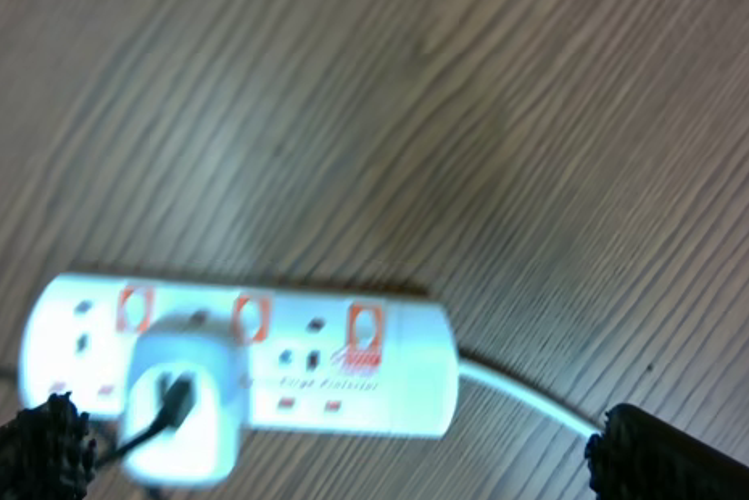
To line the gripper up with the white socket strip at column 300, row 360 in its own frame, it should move 2.5 centimetres to the left and 8.3 centimetres down.
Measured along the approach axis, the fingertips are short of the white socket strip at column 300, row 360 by 12.8 centimetres.
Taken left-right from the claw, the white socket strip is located 2.5 centimetres to the left.
